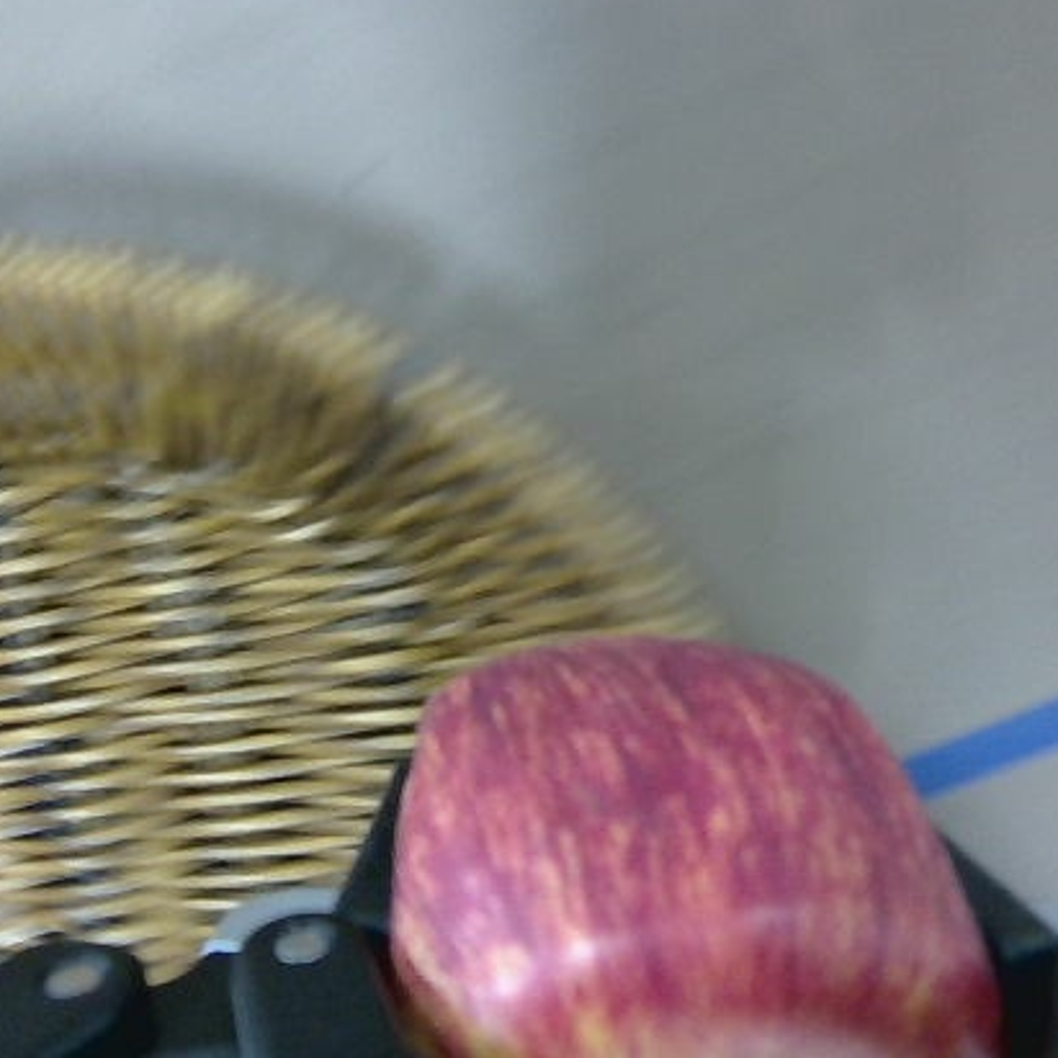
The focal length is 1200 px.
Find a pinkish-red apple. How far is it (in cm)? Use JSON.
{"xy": [668, 853], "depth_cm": 10.5}
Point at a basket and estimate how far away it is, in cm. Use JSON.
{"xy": [96, 567], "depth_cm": 23.6}
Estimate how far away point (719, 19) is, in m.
0.218
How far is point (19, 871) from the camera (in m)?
0.249
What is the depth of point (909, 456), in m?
0.236
